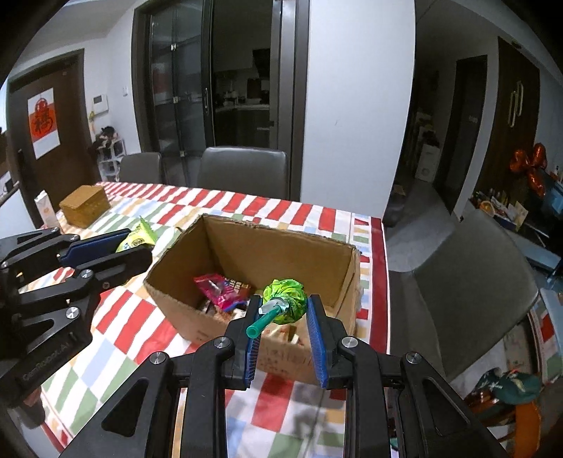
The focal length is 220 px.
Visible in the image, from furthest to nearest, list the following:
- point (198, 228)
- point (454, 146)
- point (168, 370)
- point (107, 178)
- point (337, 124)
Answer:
point (454, 146), point (107, 178), point (337, 124), point (198, 228), point (168, 370)

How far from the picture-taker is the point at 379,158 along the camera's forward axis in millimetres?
1142

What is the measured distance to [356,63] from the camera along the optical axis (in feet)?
2.69

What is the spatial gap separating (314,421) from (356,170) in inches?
51.02

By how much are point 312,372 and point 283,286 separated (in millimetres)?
151

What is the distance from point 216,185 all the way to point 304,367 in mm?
732

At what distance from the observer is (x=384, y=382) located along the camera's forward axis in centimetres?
6.3

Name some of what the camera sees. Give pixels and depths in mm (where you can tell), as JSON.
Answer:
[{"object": "striped cloth", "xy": [282, 208], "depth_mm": 612}, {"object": "carton", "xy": [46, 208]}, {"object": "green-wrapped lollipop", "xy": [287, 303], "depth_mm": 110}, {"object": "pink packet", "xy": [220, 287], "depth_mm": 307}, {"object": "woven box", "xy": [84, 206]}]

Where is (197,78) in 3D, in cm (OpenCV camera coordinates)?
(-65.2, -122.7, 118.2)

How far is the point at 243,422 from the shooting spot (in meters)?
0.21

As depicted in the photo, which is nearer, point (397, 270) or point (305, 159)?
point (305, 159)

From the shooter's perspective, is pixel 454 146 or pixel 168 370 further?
pixel 454 146

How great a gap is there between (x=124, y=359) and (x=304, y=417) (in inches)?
11.99

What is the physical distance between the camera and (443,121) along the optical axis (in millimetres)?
2189

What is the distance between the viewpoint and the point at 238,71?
2.78 metres

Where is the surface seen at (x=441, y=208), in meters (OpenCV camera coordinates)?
(1.970, -0.432, 2.186)

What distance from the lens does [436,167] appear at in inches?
101.24

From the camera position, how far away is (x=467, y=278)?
0.45 metres
